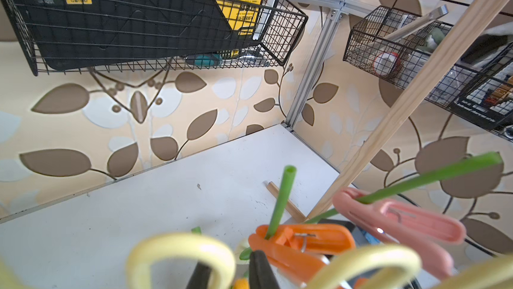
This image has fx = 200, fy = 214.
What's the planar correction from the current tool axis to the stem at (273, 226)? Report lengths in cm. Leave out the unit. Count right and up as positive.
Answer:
+3.0, -3.1
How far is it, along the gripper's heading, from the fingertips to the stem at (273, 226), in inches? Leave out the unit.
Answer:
2.0
